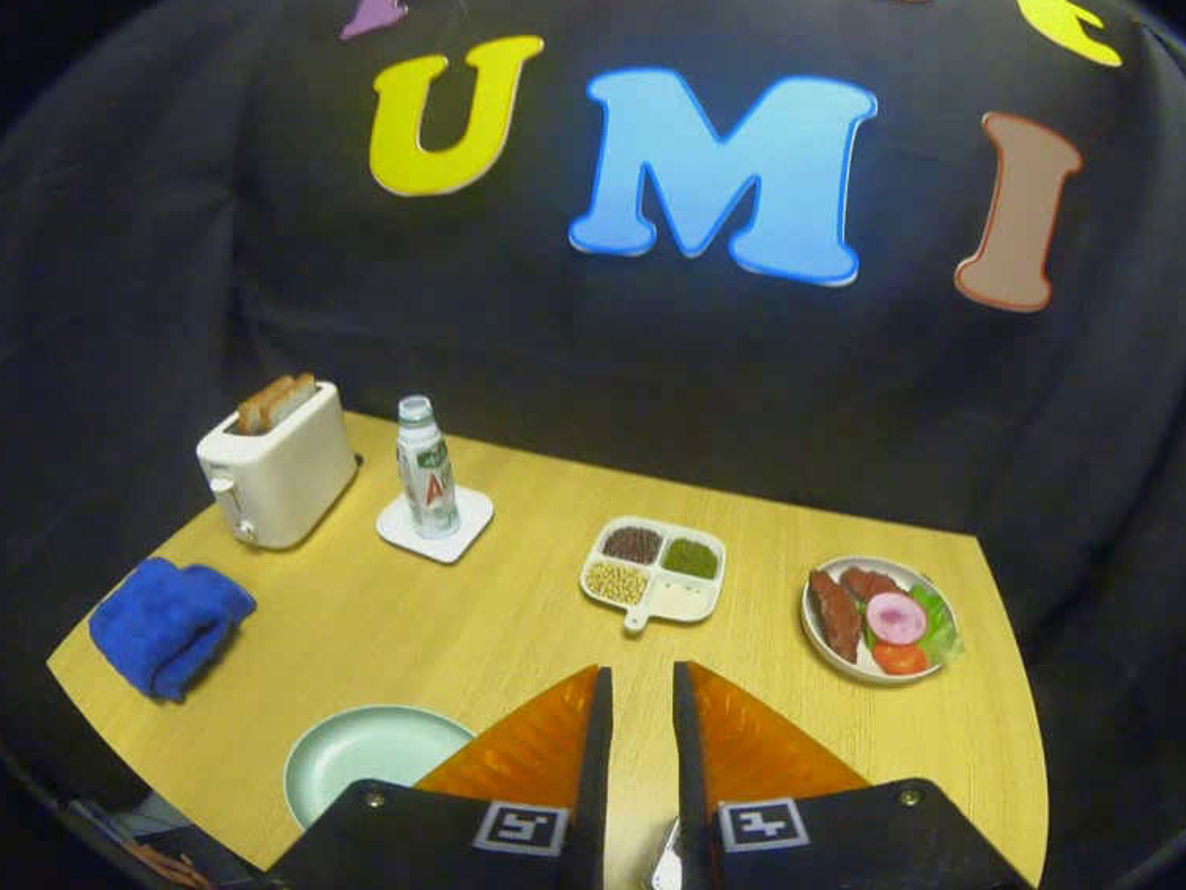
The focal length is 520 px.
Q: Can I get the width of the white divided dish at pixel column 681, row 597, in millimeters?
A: approximately 155 mm
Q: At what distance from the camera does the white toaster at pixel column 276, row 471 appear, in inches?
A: approximately 18.9 in
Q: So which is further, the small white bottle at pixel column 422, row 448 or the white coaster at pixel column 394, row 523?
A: the white coaster
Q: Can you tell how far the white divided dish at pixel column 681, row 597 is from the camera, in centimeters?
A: approximately 53.8 cm
